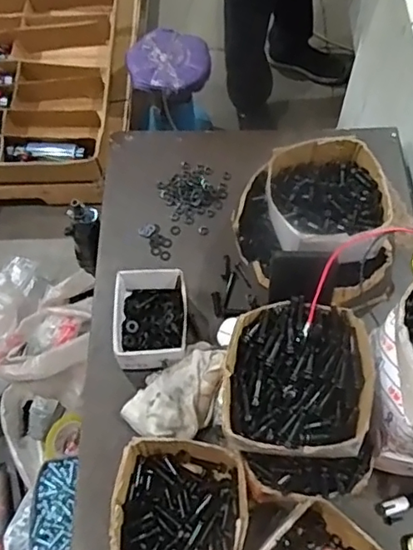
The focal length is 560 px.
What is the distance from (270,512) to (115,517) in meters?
0.184

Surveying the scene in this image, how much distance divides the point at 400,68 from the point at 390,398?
2.328ft

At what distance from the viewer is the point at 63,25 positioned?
66.88 inches

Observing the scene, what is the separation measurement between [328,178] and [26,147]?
39.99 inches

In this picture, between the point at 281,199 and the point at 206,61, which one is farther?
the point at 206,61

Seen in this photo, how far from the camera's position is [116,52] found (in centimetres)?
172.8

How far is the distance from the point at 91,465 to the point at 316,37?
172.6 cm

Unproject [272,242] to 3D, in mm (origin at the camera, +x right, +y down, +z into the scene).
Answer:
(90, -44, 756)

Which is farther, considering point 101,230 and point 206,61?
point 206,61

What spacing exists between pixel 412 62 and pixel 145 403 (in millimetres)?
734

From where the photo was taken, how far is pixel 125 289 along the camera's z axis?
761 millimetres

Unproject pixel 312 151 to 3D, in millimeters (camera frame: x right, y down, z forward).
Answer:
(142, -165, 741)

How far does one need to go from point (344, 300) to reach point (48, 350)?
1.682ft

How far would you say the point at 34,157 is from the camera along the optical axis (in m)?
1.516

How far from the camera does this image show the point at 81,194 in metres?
1.620

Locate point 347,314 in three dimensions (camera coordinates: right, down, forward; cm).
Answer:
(15.4, 4.4, 60.2)

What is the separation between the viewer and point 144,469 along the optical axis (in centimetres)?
67.0

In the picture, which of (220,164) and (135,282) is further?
(220,164)

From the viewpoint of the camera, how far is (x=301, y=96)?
1804 mm

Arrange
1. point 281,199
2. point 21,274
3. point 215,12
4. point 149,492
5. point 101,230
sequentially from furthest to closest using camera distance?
point 215,12 → point 21,274 → point 101,230 → point 281,199 → point 149,492

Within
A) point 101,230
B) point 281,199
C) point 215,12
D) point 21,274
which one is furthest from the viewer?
point 215,12

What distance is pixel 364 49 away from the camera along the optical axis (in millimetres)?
1277

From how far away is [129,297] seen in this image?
77.5cm
